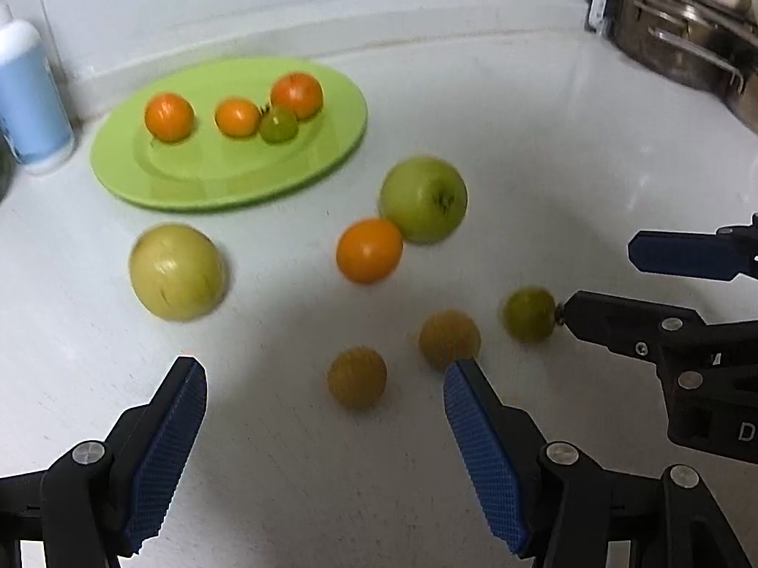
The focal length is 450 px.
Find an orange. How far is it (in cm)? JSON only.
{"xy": [368, 253], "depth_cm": 22.8}
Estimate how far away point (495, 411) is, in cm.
8.8
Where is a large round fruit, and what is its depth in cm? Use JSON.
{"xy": [177, 266], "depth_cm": 20.4}
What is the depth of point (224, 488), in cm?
16.9
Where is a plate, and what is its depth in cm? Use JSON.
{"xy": [205, 171], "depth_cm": 31.4}
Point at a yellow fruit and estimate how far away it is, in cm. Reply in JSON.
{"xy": [449, 335], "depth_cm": 19.4}
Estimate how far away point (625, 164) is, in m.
0.32
